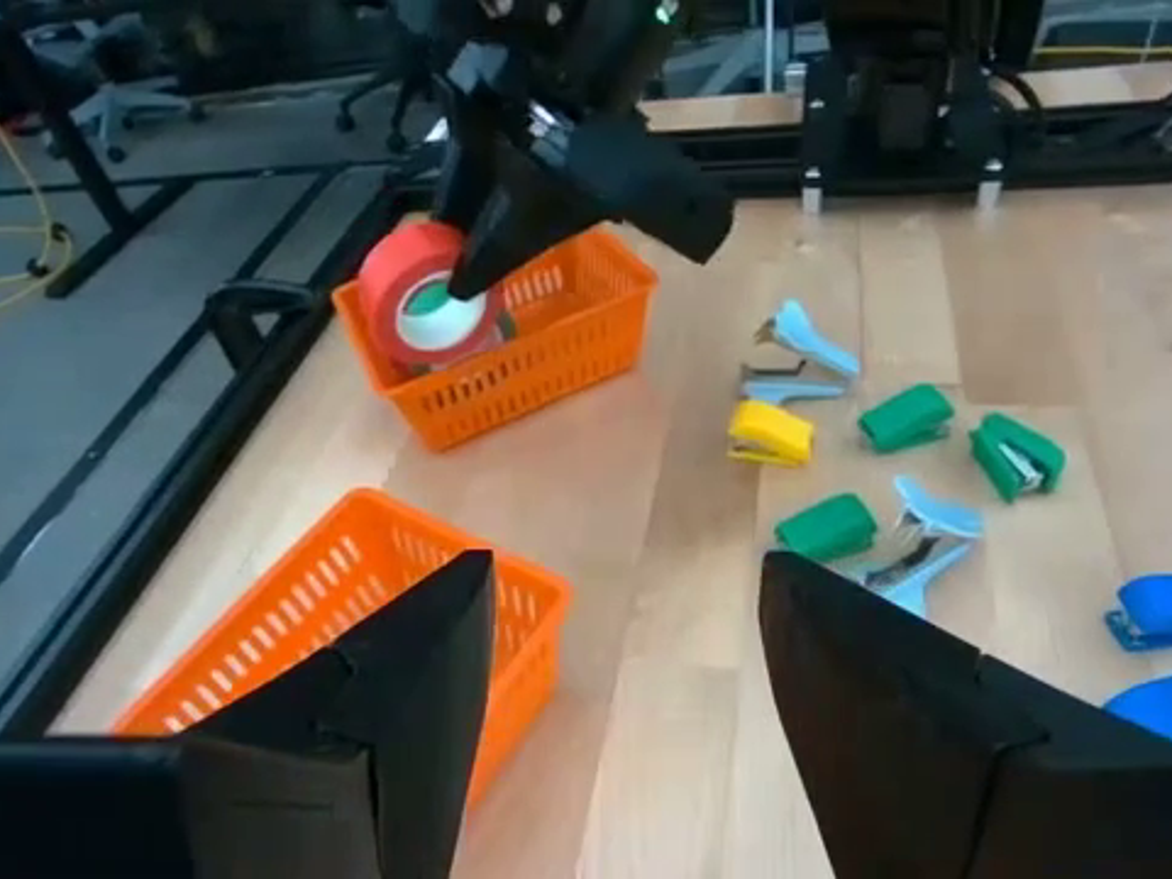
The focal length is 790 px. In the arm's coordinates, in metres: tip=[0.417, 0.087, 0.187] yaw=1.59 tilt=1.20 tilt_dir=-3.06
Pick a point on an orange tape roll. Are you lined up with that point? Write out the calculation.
Orange tape roll: pixel (428, 328)
Spot straight below the gripper: below the picture
Error right in the picture ≈ -0.086 m
Error up in the picture ≈ 0.249 m
Picture right, in the arm's axes = (cos(yaw), sin(yaw)) = (cos(1.59), sin(1.59)) = (-0.019, 1.000)
Picture up, in the arm's axes = (-sin(yaw), cos(yaw)) = (-1.000, -0.019)
Move = error right · picture right + error up · picture up = -0.086 · (-0.019, 1.000) + 0.249 · (-1.000, -0.019) = (-0.247, -0.091) m
New position = tip + move = (0.417, 0.087) + (-0.247, -0.091) = (0.170, -0.004) m
Distance to move = √((-0.247)² + (-0.091)²) = 0.263 m
Lined up (within 0.02 m)? 0.263 ≥ 0.02, so no
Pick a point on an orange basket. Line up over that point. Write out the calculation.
Orange basket: pixel (379, 545)
Spot straight below the gripper: below the picture
Error right in the picture ≈ -0.110 m
Error up in the picture ≈ 0.156 m
Picture right, in the arm's axes = (cos(yaw), sin(yaw)) = (cos(1.59), sin(1.59)) = (-0.019, 1.000)
Picture up, in the arm's axes = (-sin(yaw), cos(yaw)) = (-1.000, -0.019)
Move = error right · picture right + error up · picture up = -0.110 · (-0.019, 1.000) + 0.156 · (-1.000, -0.019) = (-0.154, -0.113) m
New position = tip + move = (0.417, 0.087) + (-0.154, -0.113) = (0.263, -0.026) m
Distance to move = √((-0.154)² + (-0.113)²) = 0.191 m
Lined up to begin with (within 0.02 m)? 0.191 ≥ 0.02, so no
